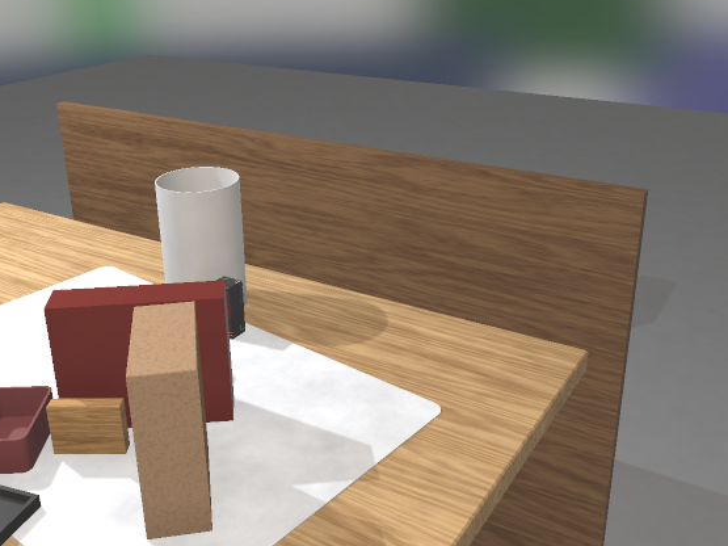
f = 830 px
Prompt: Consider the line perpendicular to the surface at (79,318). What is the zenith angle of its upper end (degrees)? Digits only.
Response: 90

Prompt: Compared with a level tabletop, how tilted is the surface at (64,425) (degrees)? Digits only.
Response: 90

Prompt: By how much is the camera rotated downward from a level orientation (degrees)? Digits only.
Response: 24

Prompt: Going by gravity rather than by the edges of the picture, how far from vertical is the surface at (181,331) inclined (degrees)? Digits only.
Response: 90

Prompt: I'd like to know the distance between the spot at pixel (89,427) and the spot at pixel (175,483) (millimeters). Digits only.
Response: 154

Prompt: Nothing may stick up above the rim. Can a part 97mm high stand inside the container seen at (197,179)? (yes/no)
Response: Yes.

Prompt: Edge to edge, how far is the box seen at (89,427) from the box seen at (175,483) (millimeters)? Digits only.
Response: 24

